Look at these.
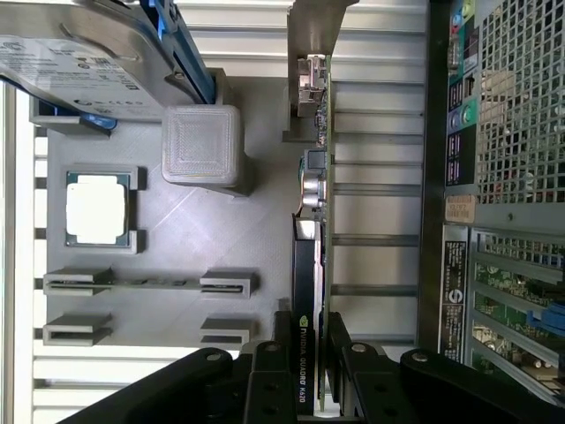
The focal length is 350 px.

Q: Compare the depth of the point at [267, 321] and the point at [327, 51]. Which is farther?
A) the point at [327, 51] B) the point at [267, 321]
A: B)
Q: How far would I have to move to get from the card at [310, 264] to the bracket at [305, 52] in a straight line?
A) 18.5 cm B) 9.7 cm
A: B)
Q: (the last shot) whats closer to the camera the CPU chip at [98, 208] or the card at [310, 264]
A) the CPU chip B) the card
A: B)
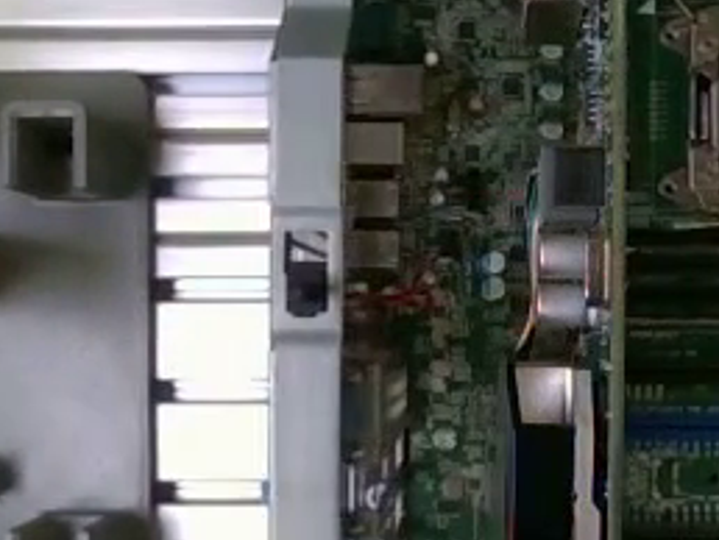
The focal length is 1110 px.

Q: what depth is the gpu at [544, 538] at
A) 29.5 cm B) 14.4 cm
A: B)
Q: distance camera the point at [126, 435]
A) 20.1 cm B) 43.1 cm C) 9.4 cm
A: B)
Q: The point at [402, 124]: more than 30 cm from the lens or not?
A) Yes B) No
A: A)
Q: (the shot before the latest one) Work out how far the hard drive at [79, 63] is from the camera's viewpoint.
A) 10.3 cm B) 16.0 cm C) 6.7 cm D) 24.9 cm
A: B)
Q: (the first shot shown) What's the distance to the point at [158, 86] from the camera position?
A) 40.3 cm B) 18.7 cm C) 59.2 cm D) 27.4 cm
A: B)
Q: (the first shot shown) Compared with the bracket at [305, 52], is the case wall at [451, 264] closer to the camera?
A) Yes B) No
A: B)
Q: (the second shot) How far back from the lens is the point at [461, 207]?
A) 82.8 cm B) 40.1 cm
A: B)
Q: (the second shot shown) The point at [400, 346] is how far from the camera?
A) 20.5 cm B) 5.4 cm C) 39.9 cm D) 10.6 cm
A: C)
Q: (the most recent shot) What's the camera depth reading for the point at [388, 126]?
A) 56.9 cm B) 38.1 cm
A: B)
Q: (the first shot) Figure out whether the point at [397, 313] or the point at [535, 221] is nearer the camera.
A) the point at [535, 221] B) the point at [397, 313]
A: A)
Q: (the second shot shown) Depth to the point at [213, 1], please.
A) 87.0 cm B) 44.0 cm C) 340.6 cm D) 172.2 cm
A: B)
